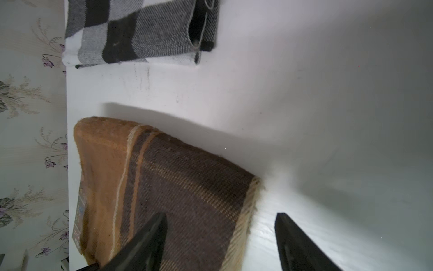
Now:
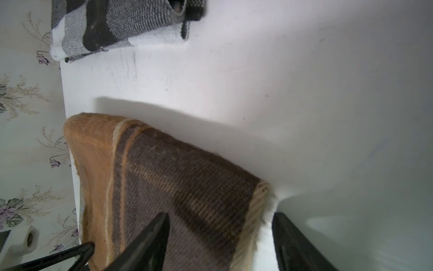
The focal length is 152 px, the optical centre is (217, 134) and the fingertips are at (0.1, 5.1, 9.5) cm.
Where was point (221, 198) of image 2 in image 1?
[225, 188]
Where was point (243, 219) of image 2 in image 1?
[241, 203]
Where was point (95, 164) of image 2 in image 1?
[104, 163]
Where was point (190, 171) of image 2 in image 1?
[200, 168]
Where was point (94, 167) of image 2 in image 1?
[102, 166]
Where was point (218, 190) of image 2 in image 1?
[223, 182]
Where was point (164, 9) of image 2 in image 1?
[185, 44]
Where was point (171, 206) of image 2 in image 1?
[182, 197]
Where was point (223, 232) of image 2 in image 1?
[226, 214]
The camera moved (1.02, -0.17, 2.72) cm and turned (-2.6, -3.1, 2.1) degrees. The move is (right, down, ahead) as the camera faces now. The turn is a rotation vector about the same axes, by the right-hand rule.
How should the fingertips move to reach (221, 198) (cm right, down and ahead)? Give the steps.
Same point in image 1: (225, 188)
Lens distortion: small
Without the rotation = (225, 188) rotated by (2.6, 3.1, -2.1) degrees = (235, 180)
Shift in y = 180 - 198 = -18 px
Pixels from centre = 180 - 134 = 46 px
Depth = (focal length * move down - pixels from centre * move ahead) / shift = (152 * (-0.17) - 46 * 2.72) / (-18) = (-25.84 - 125.12) / (-18) = -150.96 / (-18) = 8.4 cm
Right of the camera ≈ 0.2 cm
Down from the camera ≈ 3.3 cm
Offset = (right, down, depth) - fingertips = (0.2, 3.3, 8.4) - (0.1, 5.1, 9.5) = (0.1, -1.8, -1.1) cm
Between the fingers? no
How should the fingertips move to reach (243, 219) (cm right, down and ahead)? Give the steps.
Same point in image 1: (241, 203)
Lens distortion: small
Without the rotation = (241, 203) rotated by (2.6, 3.1, -2.1) degrees = (251, 194)
Shift in y = 194 - 219 = -25 px
Pixels from centre = 194 - 134 = 60 px
Depth = (focal length * move down - pixels from centre * move ahead) / shift = (152 * (-0.17) - 60 * 2.72) / (-25) = (-25.84 - 163.2) / (-25) = -189.04 / (-25) = 7.6 cm
Right of the camera ≈ 1.3 cm
Down from the camera ≈ 3.9 cm
Offset = (right, down, depth) - fingertips = (1.3, 3.9, 7.6) - (0.1, 5.1, 9.5) = (1.2, -1.2, -1.9) cm
Between the fingers? no
